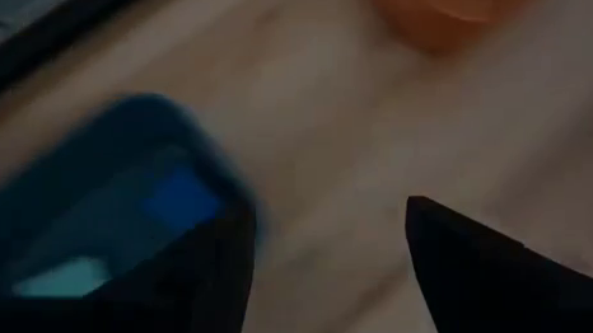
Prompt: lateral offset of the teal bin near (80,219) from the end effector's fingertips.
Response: 0.140m to the left

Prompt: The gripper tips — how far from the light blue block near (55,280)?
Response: 0.202m

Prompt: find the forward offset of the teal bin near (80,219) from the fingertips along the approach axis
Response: 0.116m

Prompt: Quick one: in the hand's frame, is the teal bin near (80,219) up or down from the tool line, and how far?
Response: 0.067m down

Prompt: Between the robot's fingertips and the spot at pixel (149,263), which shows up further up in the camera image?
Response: the robot's fingertips

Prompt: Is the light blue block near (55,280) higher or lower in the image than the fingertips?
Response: lower

